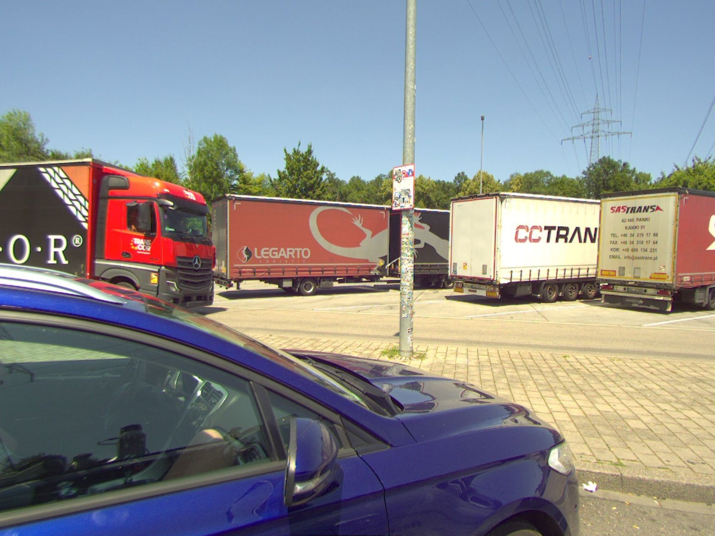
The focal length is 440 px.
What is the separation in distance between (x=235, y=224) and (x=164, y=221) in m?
4.28

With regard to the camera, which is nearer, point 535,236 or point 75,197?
point 75,197

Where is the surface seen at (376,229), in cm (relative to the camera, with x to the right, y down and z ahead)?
(90, -176, 2094)

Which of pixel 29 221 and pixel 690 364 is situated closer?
pixel 690 364

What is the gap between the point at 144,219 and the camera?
13.4m

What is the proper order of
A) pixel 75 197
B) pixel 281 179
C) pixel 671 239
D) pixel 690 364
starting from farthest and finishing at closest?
pixel 281 179 > pixel 671 239 > pixel 75 197 > pixel 690 364

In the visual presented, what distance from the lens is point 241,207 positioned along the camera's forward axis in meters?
17.4

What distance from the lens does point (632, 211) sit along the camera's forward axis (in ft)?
50.7

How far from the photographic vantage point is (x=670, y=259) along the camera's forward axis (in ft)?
47.4

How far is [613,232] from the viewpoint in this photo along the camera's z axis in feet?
52.6

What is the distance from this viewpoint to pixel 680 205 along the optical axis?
14.6m

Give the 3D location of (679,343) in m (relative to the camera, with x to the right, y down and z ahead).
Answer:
(6.32, 1.43, 8.76)

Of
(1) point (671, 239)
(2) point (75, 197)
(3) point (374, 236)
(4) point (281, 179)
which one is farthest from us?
(4) point (281, 179)

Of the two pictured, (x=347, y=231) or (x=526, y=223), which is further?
(x=347, y=231)

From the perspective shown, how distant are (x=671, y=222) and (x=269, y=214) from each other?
14240 mm

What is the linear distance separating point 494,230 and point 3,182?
1530 cm

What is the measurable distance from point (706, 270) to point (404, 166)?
15034 millimetres

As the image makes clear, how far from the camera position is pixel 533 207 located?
16.9 meters

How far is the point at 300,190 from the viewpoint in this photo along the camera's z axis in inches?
1767

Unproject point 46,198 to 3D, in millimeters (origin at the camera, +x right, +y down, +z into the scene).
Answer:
(-8375, -1807, 11699)

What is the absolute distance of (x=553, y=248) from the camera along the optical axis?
1764cm

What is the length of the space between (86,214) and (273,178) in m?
35.0

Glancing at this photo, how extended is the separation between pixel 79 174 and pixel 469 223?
1293 cm
